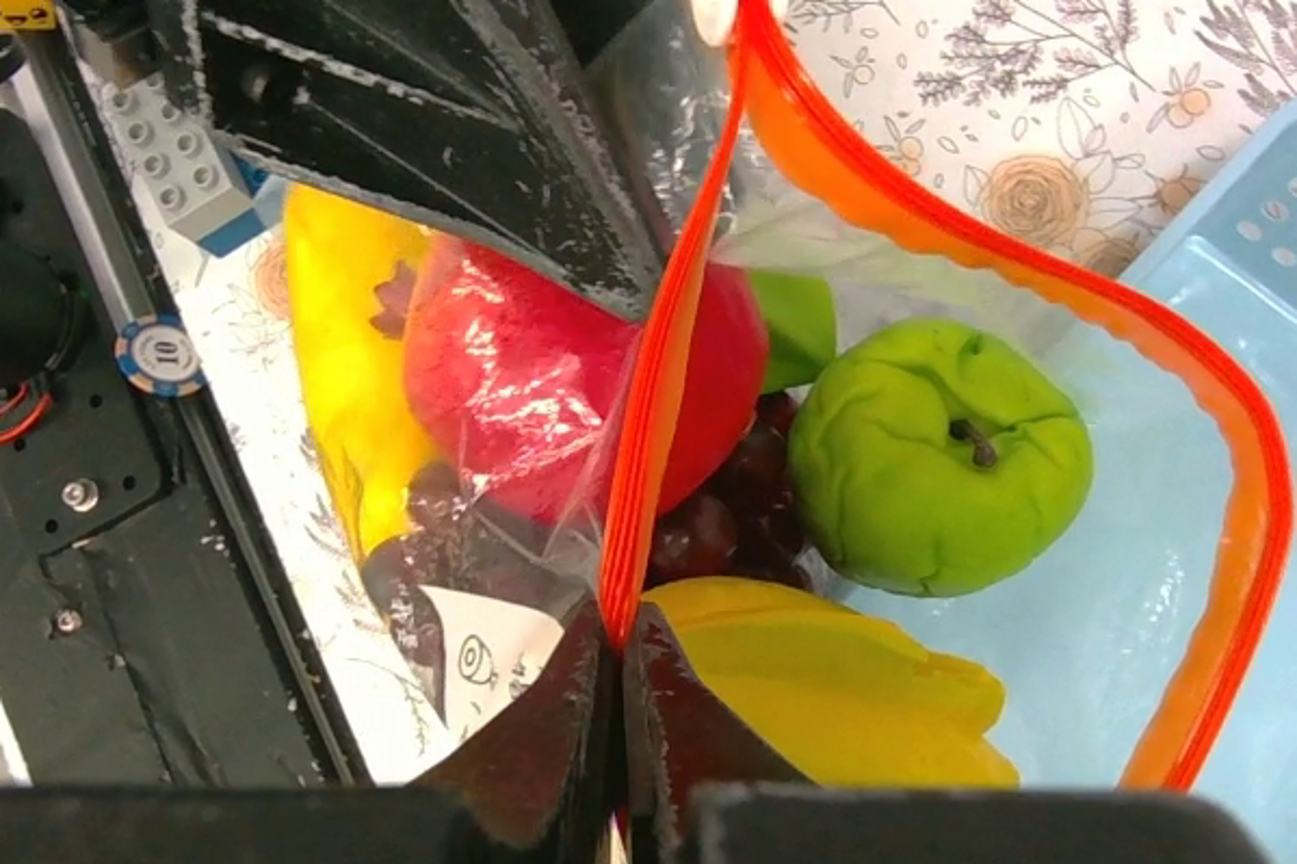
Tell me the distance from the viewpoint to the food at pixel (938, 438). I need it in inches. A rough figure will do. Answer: 8 inches
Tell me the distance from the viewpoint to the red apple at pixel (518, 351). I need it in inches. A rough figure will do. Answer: 7 inches
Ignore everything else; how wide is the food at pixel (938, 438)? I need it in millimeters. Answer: 66 millimeters
